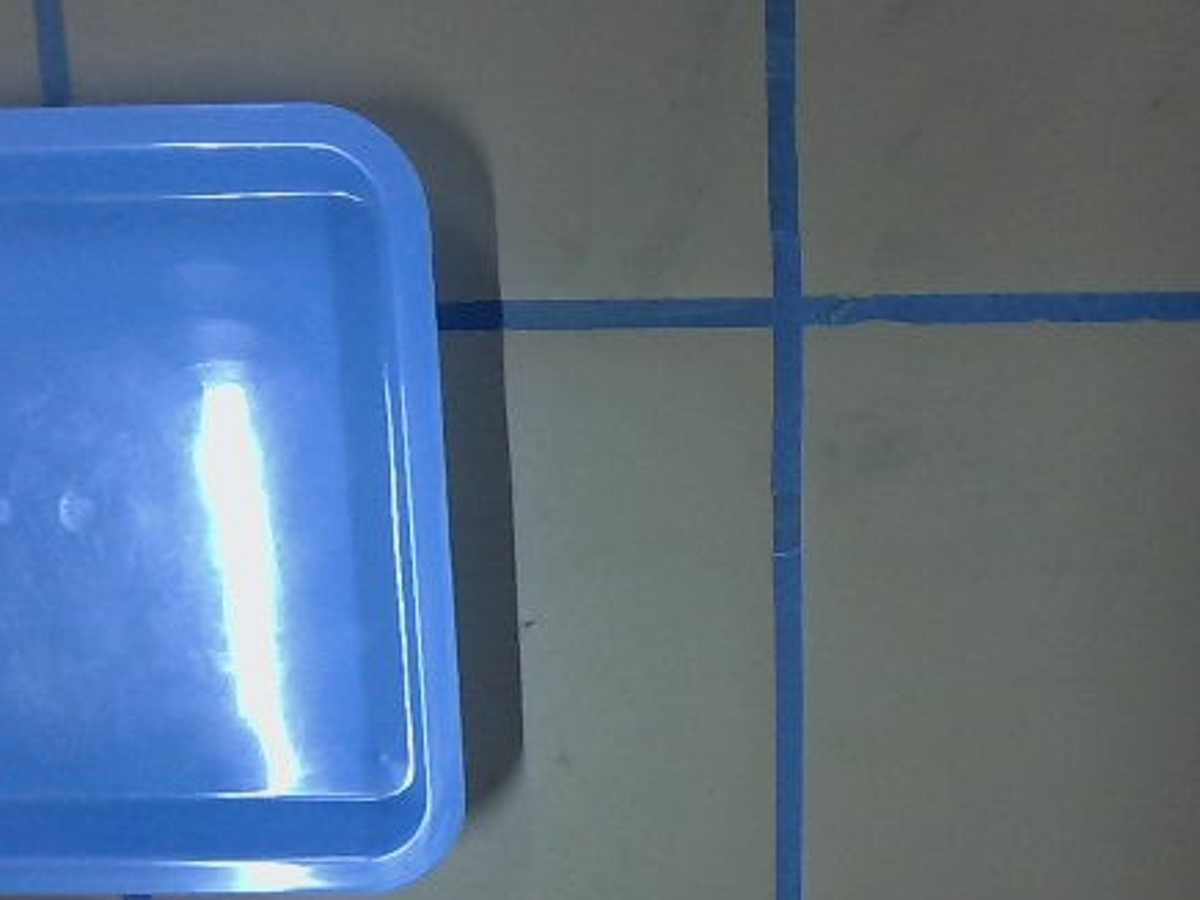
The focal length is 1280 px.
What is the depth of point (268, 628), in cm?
46.4
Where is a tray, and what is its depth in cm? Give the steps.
Pixel: (172, 628)
Edges: (174, 108), (174, 890)
Apparent span = 890 − 108 = 782 px
Actual span ≈ 26.7 cm
Distance from the camera = focal length × actual span / apparent span = 1280 × 26.7 / 782 = 43.7 cm
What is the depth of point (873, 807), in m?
0.47
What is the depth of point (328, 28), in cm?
42.5
